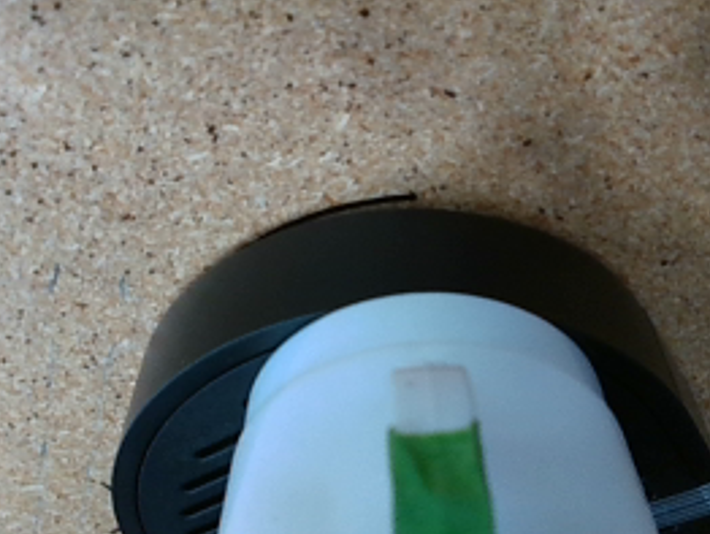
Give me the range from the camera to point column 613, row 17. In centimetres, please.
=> It's about 13.4 cm away.
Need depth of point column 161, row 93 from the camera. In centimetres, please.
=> Roughly 14.3 cm from the viewpoint.
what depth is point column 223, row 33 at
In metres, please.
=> Point column 223, row 33 sits about 0.137 m away.
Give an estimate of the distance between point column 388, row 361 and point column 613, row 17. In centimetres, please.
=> Looks like 6.7 cm.
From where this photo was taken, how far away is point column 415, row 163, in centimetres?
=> About 15.2 cm.
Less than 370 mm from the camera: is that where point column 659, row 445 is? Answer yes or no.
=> Yes
